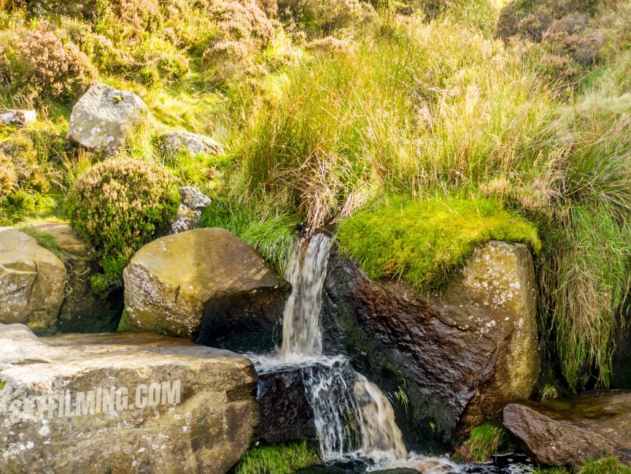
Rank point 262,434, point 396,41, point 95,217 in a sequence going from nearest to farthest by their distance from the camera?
point 262,434
point 95,217
point 396,41

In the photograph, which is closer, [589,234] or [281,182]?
[589,234]

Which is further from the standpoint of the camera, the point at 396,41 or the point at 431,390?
the point at 396,41

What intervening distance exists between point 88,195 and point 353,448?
3448 millimetres

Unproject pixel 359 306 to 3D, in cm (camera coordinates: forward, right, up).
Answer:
(658, 38, -61)

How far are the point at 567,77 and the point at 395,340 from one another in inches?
220

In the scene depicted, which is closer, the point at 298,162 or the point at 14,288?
the point at 14,288

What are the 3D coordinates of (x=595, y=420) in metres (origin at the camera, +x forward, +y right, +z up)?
(5.61, 2.10, -1.38)

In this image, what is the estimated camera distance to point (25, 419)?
5.04m

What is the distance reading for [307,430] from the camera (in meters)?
6.16

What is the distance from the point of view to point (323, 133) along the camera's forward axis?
308 inches

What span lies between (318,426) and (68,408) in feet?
6.80

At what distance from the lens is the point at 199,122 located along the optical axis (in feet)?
32.9

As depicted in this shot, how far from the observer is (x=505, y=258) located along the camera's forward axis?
20.6ft

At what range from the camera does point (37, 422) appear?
16.6ft

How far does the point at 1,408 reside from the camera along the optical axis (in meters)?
5.00

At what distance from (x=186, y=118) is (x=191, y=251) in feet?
11.7

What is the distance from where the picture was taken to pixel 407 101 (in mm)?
8200

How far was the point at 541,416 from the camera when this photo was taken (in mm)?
5722

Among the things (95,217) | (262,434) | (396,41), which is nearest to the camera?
(262,434)

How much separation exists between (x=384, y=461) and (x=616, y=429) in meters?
1.86

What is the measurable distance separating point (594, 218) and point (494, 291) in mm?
1202

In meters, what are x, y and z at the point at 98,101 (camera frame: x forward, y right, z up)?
(8.81, -2.45, 1.49)
